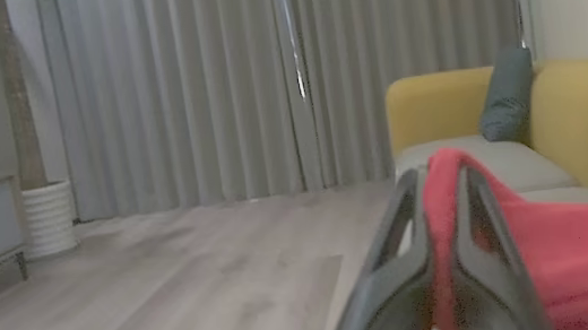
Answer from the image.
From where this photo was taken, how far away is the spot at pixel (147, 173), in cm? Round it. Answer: 394 centimetres
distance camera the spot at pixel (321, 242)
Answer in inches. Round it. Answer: 101 inches
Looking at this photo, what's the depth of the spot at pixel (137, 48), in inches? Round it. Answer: 150 inches
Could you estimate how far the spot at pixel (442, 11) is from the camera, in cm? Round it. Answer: 346 centimetres
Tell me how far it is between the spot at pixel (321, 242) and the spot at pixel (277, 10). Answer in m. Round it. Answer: 1.72 metres
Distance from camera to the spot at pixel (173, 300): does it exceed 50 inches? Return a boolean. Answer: true
